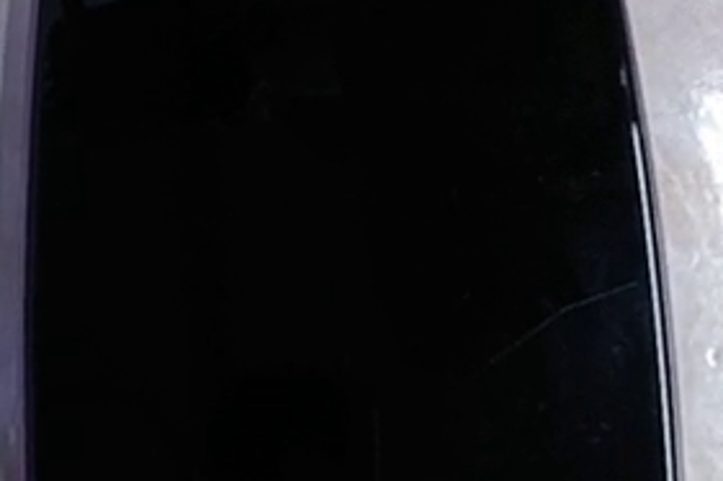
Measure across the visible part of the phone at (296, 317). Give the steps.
Real size ≈ 7.0 cm
Endpoints: (27, 326), (659, 306)
Size in pixels = √((659 − 27)² + (326 − 306)²) = 632 px
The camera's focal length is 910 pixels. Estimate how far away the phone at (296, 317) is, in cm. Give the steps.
Distance from the camera = focal length × real size / size in pixels = 910 × 7.0 / 632 = 10.1 cm
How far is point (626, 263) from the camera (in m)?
0.097
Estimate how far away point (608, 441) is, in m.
0.094
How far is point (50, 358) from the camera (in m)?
0.096
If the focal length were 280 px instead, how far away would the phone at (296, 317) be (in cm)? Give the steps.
Distance from the camera = focal length × real size / size in pixels = 280 × 7.0 / 632 = 3.1 cm
